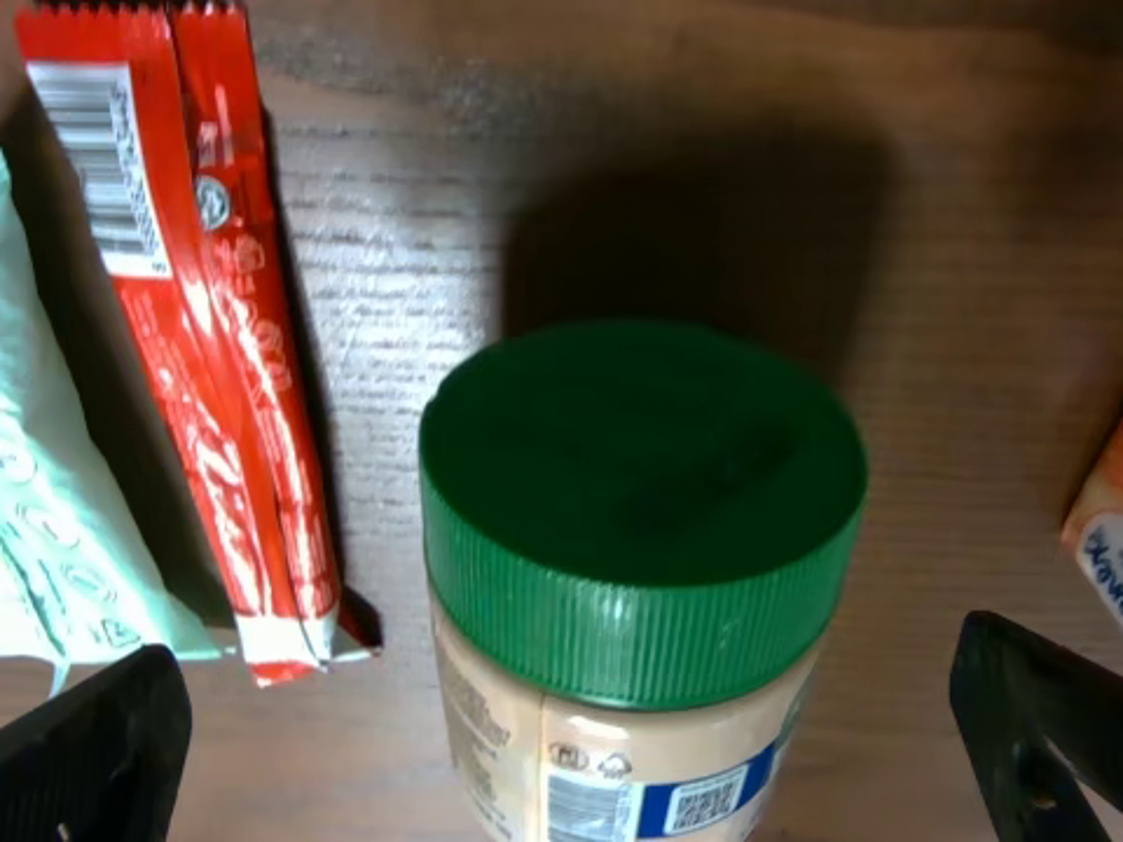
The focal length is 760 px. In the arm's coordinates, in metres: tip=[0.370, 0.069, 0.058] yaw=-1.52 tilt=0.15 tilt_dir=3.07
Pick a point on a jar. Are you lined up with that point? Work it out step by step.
Jar: pixel (646, 471)
Where the gripper would land: (549, 665)
Offset right in the picture ~ 0.013 m
Offset up in the picture ~ 0.017 m
Picture right, in the arm's axes = (cos(yaw), sin(yaw)) = (cos(-1.52), sin(-1.52)) = (0.051, -0.999)
Picture up, in the arm's axes = (-sin(yaw), cos(yaw)) = (0.999, 0.051)
Move = offset right * picture right + offset up * picture up = 0.013 * (0.051, -0.999) + 0.017 * (0.999, 0.051) = (0.018, -0.012) m
Goal = tip + move = (0.370, 0.069) + (0.018, -0.012) = (0.388, 0.057) m
Length of the move = sqrt(0.018**2 + (-0.012)**2) = 0.022 m
Lined up (within 0.02 m)? 0.022 >= 0.02, so no
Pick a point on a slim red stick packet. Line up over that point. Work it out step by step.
Slim red stick packet: pixel (143, 71)
Where the gripper would land: (549, 665)
Offset right in the picture ~ -0.063 m
Offset up in the picture ~ 0.063 m
Picture right, in the arm's axes = (cos(yaw), sin(yaw)) = (cos(-1.52), sin(-1.52)) = (0.051, -0.999)
Picture up, in the arm's axes = (-sin(yaw), cos(yaw)) = (0.999, 0.051)
Move = offset right * picture right + offset up * picture up = -0.063 * (0.051, -0.999) + 0.063 * (0.999, 0.051) = (0.060, 0.066) m
Goal = tip + move = (0.370, 0.069) + (0.060, 0.066) = (0.430, 0.135) m
Length of the move = sqrt(0.060**2 + 0.066**2) = 0.089 m
Lined up before the move (within 0.02 m)? 0.089 >= 0.02, so no
